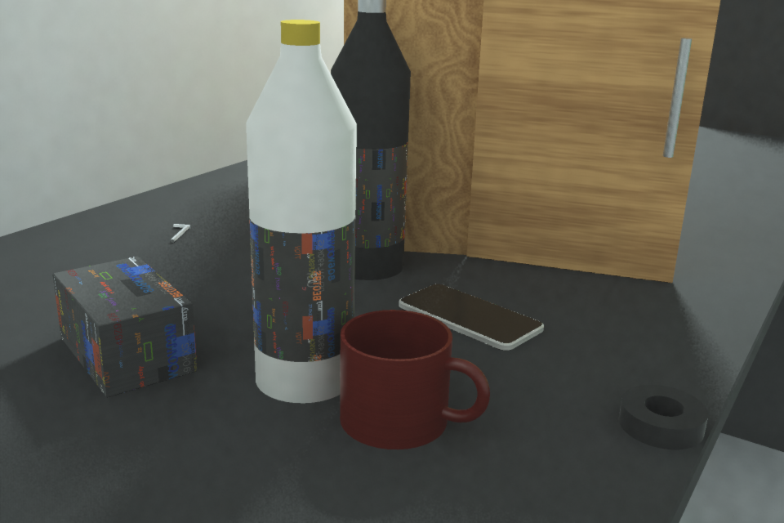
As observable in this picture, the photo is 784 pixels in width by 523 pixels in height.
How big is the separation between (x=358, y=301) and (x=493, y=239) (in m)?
0.207

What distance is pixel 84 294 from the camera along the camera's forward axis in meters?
0.739

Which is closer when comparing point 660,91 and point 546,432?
point 546,432

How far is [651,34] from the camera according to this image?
88.3 centimetres

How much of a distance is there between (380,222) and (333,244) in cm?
27.4

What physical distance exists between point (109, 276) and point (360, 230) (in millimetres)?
285

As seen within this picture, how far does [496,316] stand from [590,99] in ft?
0.887

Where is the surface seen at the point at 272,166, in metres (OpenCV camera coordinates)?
(-0.092, -0.073, 0.637)

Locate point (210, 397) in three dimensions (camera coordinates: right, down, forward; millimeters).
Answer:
(-157, 117, 715)

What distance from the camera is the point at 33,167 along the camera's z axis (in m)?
1.075

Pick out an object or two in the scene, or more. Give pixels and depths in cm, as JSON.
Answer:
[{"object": "bottle", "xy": [301, 221], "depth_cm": 65.0}]

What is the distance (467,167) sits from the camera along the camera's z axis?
1002 mm

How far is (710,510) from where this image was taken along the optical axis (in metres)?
1.708

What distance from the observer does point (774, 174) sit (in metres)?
1.440

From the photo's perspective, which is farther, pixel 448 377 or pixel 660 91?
pixel 660 91

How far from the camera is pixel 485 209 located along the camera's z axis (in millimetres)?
1004

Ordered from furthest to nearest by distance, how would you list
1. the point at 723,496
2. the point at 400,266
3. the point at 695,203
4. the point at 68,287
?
the point at 723,496
the point at 695,203
the point at 400,266
the point at 68,287

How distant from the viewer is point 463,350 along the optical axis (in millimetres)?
807
